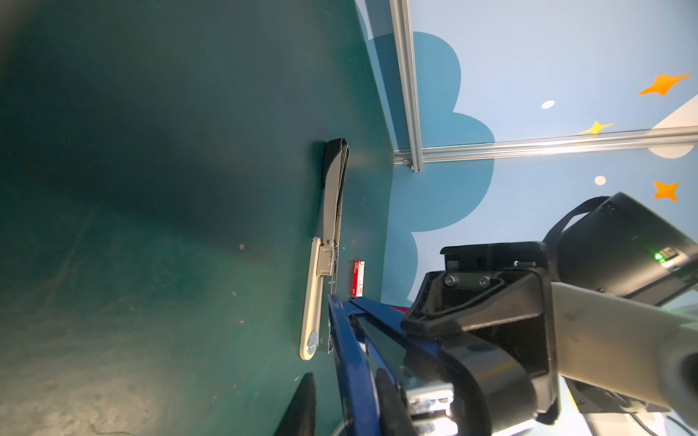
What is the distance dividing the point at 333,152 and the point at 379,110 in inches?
14.41

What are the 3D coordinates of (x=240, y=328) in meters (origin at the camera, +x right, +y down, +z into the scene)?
(-0.090, 0.072, 0.215)

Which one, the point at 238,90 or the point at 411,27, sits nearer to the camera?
the point at 238,90

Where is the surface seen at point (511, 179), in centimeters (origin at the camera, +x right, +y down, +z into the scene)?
(52.4, -17.8, 75.9)

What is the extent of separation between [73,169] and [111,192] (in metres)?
0.016

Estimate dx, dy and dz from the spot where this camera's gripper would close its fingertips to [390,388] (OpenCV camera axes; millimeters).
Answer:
(17, -5, -12)

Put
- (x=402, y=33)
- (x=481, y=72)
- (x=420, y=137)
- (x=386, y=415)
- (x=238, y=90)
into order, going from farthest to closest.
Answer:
(x=420, y=137)
(x=481, y=72)
(x=402, y=33)
(x=238, y=90)
(x=386, y=415)

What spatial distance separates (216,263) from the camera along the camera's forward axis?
18.8 cm

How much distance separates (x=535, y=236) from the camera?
0.716 meters

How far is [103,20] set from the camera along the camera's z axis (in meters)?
0.119

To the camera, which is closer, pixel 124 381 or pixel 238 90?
pixel 124 381

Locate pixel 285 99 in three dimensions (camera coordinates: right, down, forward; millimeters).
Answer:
(-61, -138, 256)

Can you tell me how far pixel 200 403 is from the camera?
18.1 centimetres

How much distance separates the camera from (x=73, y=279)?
0.113 m

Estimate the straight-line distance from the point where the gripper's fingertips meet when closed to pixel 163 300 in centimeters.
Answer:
12.7

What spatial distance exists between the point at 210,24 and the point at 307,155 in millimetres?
148

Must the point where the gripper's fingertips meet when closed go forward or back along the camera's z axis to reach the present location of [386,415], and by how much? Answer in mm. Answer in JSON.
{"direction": "back", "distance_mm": 24}

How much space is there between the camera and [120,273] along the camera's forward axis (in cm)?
13.0

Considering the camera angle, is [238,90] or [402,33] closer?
[238,90]

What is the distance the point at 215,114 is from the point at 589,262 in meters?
0.280

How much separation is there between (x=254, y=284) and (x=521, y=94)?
72.1cm

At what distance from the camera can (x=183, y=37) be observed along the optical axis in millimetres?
154

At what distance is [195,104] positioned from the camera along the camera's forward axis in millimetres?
164

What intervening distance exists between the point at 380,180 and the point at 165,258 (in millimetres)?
593

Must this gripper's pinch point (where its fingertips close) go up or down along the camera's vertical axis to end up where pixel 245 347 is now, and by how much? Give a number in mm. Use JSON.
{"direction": "down", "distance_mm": 39}

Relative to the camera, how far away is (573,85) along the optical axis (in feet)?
1.800

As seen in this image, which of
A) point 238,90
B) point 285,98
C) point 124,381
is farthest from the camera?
point 285,98
